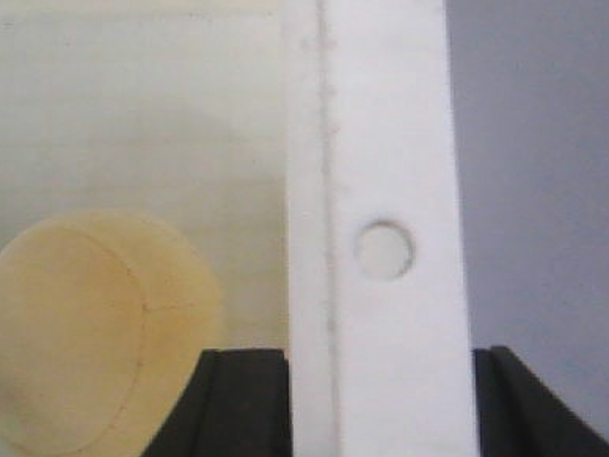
If I'm looking through this camera, how far away is the spot at pixel <135, 393>? In cm, please. Leave out the unit.
Answer:
23.9
How far is the spot at pixel <189, 394> from me, looking through this camera? In cm, please. Leave out the unit.
Answer:
10.3
Depth to the spot at pixel <60, 112>, please. In cm, please. Leave out the unit.
Answer:
32.3
what depth is the spot at pixel <11, 278> at
In cm, please. Leave out the unit.
Answer:
25.4
Guess how far the spot at pixel <30, 167> is from the lens. In cm, please. Leave out the unit.
Answer:
32.0
Could you work out the distance between the spot at pixel <156, 242> and the spot at pixel <218, 164>? In cm, please. Leave out the unit.
Answer:
6.3
